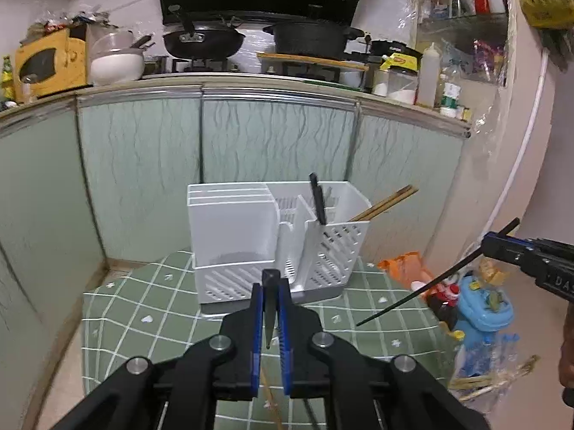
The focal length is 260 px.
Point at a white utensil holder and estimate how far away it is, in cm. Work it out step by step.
Position in the image: (246, 227)
Endpoints: (192, 249), (363, 241)
Span in the image = √((363 − 192)² + (249 − 241)²) = 171 px
True span ≈ 23.7 cm
Depth = focal length × true span ÷ span in the image = 260 × 23.7 ÷ 171 = 36.0 cm
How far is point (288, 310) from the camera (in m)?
0.10
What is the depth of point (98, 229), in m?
0.91
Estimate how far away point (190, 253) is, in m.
0.51
